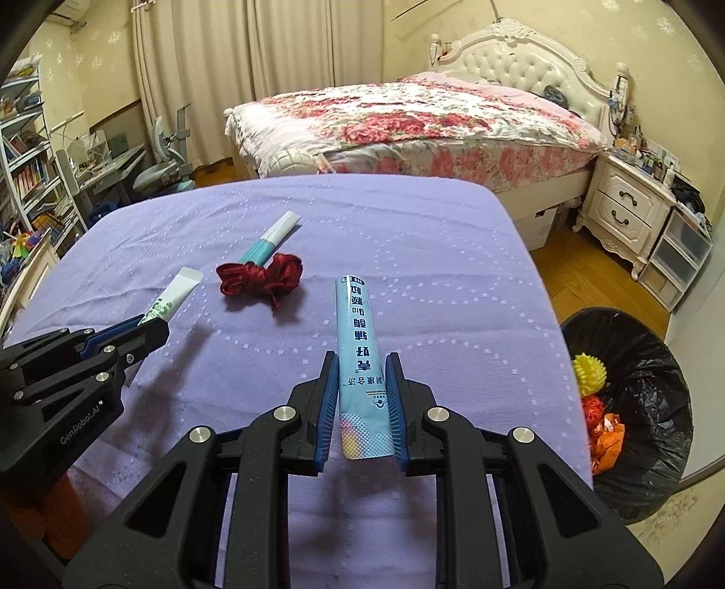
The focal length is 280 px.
Between the spot at pixel <174, 372> and the spot at pixel <433, 436>, which is nearer the lens? Use a full sentence.
When the spot at pixel <433, 436> and the spot at pixel <174, 372> are compared by distance to the camera, the closer is the spot at pixel <433, 436>.
How far into the scene is the spot at pixel <507, 115>, counting from the camera (cm)? Round it. Use a full sentence.
Judging by eye, the spot at pixel <507, 115> is 83 cm from the camera.
So how far is the spot at pixel <174, 372> from the spot at pixel <328, 145> (cm)? Round it. Use a full sentence.
The distance from the spot at pixel <174, 372> to the spot at pixel <328, 145> is 49 cm.
